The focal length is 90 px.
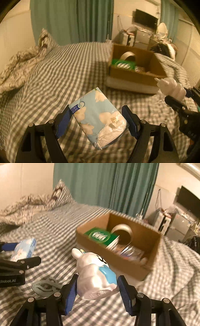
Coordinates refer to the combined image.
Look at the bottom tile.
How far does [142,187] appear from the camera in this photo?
166.0cm

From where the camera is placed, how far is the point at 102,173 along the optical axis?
1.356m

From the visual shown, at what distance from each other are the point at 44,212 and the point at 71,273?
16.46 inches

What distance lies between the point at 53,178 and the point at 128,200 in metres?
1.763

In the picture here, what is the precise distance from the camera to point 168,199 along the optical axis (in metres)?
1.420

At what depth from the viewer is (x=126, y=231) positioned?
336 mm

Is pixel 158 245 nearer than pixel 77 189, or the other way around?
pixel 158 245

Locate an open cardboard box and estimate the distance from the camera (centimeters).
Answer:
[129,267], 19.0 centimeters

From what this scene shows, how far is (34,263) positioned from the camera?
131mm

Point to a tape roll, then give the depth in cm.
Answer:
[123,233], 35.1 cm

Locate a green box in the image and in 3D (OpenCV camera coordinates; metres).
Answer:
(100,237), at (0.002, -0.021, 0.274)

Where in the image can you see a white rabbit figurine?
[96,276]

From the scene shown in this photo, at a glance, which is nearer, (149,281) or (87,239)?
(87,239)

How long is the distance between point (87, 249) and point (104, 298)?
0.456 feet

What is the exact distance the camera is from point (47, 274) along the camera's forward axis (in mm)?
247

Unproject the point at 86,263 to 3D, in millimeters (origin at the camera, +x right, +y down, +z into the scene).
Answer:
(-15, 20, 102)

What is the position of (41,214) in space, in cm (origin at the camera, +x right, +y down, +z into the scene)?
(-32.2, -17.3, 43.1)

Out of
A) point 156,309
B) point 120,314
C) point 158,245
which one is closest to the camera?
point 156,309

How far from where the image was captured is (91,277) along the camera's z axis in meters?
0.087

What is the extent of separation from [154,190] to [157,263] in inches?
78.17

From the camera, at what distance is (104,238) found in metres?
0.272
